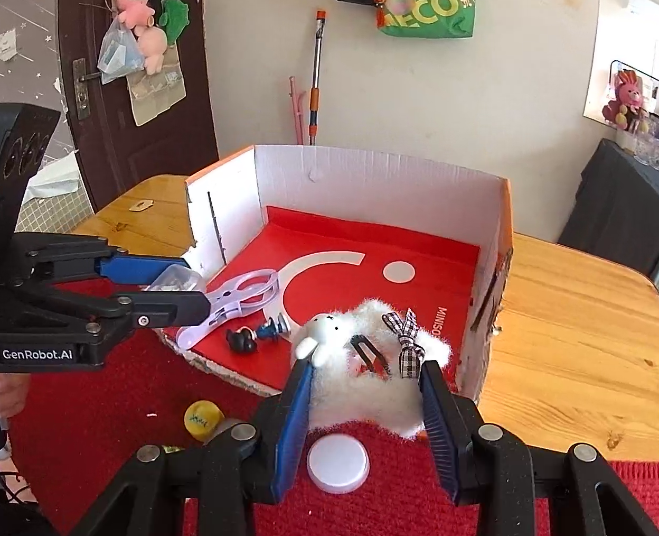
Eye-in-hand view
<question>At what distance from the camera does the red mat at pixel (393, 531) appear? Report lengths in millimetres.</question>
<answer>145 millimetres</answer>
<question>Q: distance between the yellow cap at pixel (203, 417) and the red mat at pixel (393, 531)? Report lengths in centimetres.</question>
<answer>14.9 centimetres</answer>
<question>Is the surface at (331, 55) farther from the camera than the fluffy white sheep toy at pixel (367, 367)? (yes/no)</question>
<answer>Yes</answer>
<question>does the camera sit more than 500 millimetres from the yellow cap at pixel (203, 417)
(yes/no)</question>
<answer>No</answer>
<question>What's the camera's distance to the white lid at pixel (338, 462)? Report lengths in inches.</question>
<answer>7.1 inches</answer>
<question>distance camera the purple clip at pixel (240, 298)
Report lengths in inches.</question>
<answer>11.1 inches</answer>
